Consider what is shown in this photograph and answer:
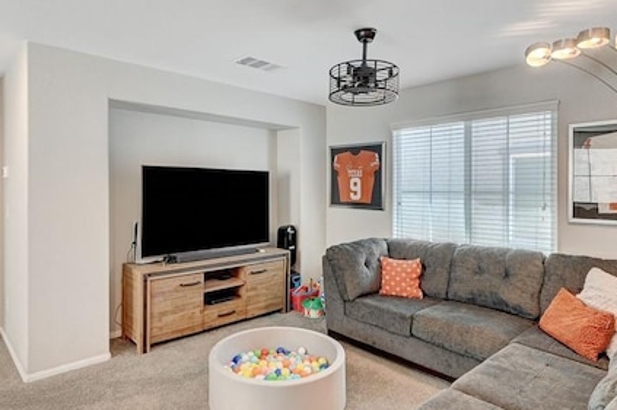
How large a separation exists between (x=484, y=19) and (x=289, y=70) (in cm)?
163

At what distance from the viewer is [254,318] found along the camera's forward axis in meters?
4.17

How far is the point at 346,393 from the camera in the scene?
2714 mm

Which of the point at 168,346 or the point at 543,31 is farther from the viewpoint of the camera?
the point at 168,346

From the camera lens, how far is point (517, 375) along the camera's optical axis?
211 centimetres

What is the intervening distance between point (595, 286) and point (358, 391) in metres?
1.67

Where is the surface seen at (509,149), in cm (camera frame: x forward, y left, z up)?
(358, -176, 50)

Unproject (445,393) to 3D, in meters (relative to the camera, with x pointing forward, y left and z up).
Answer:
(1.91, -0.63, -0.86)

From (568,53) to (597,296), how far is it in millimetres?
1503

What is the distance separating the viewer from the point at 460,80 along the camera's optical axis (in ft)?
12.6

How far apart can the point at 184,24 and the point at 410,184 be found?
9.07 ft

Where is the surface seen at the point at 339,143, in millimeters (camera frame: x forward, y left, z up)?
(4851, -361, 755)

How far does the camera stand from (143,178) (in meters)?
3.44

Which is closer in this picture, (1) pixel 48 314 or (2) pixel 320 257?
(1) pixel 48 314

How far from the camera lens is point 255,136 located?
475 cm

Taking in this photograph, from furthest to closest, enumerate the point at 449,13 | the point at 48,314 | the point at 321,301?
the point at 321,301 > the point at 48,314 > the point at 449,13

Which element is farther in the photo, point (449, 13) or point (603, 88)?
point (603, 88)

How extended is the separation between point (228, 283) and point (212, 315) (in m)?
0.33

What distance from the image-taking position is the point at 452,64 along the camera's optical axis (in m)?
3.42

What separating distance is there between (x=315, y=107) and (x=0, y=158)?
3329 millimetres

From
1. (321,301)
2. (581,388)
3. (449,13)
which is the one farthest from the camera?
(321,301)

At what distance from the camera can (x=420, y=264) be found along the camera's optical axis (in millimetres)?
3575

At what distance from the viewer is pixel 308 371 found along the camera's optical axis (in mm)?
2593
